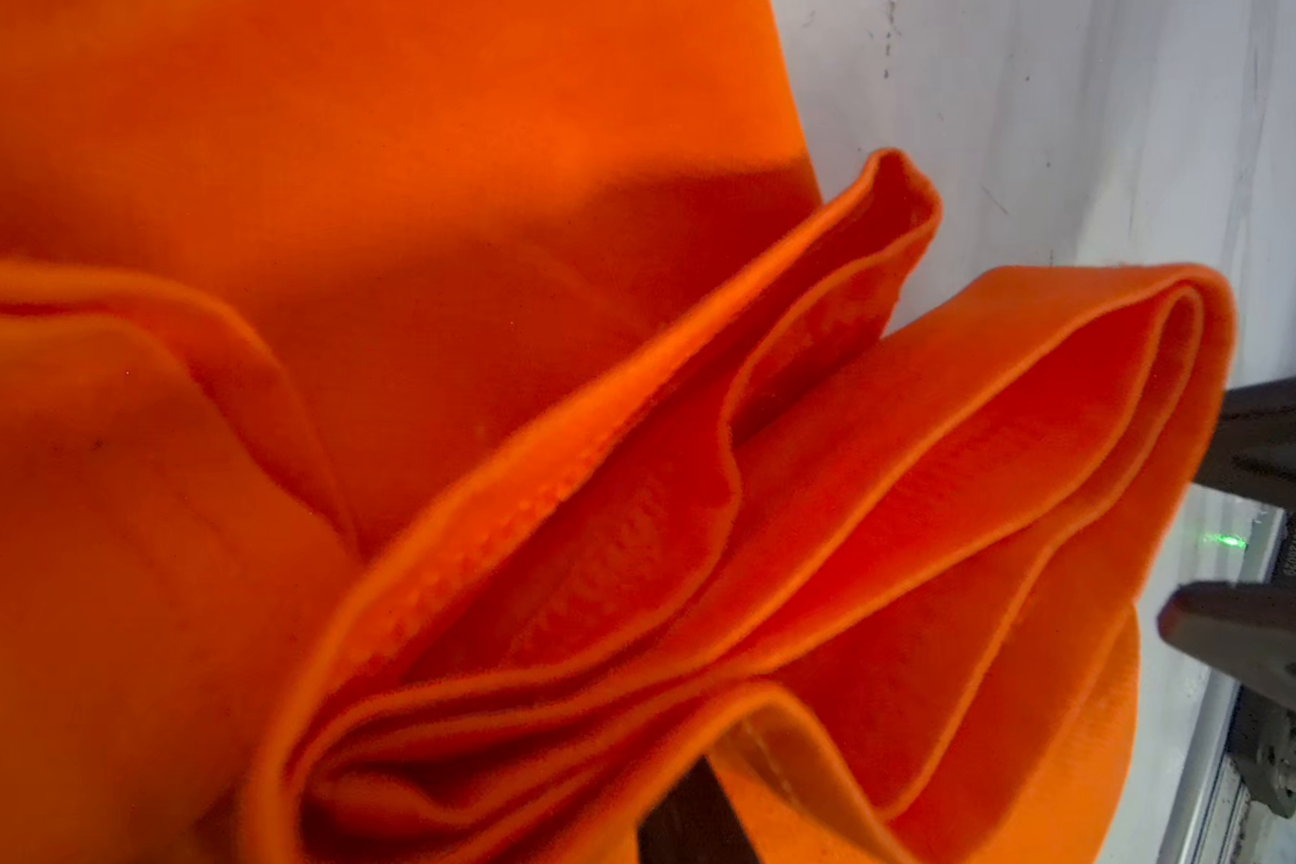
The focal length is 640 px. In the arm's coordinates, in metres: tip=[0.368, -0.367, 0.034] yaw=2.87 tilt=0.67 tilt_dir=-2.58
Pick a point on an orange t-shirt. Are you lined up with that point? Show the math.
Orange t-shirt: at (176, 110)
Spot straight below the gripper: (546, 698)
Offset right in the image: about -0.051 m
Offset up in the image: about 0.075 m
Image right, in the arm's axes = (cos(yaw), sin(yaw)) = (cos(2.87), sin(2.87)) = (-0.963, 0.268)
Image up, in the arm's axes = (-sin(yaw), cos(yaw)) = (-0.268, -0.963)
Move = offset right * image right + offset up * image up = -0.051 * (-0.963, 0.268) + 0.075 * (-0.268, -0.963) = (0.029, -0.086) m
Goal = tip + move = (0.368, -0.367) + (0.029, -0.086) = (0.397, -0.453) m
Distance to move = sqrt(0.029^2 + (-0.086)^2) = 0.091 m
Lined up (within 0.02 m)? 0.091 >= 0.02, so no
